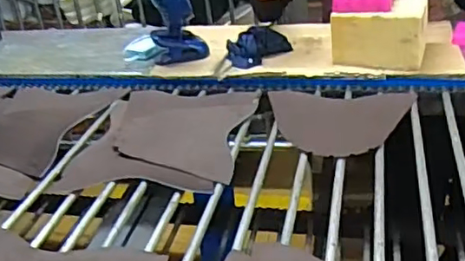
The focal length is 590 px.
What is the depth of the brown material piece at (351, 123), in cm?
103.0
